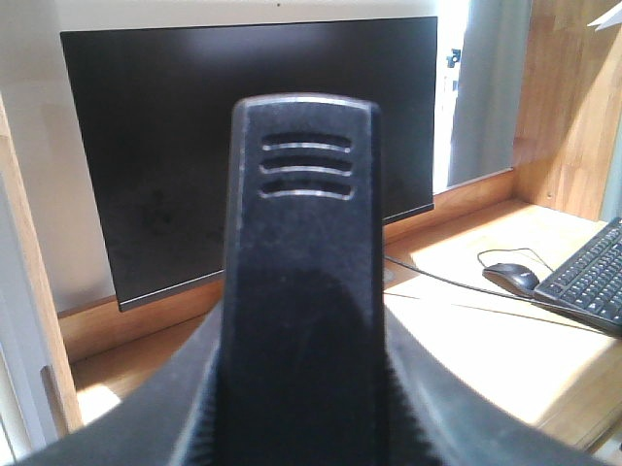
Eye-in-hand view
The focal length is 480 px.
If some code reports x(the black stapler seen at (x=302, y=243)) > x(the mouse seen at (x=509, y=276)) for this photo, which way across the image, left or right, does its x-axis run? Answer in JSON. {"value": "left"}
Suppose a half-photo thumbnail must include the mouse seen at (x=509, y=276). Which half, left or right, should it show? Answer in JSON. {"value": "right"}
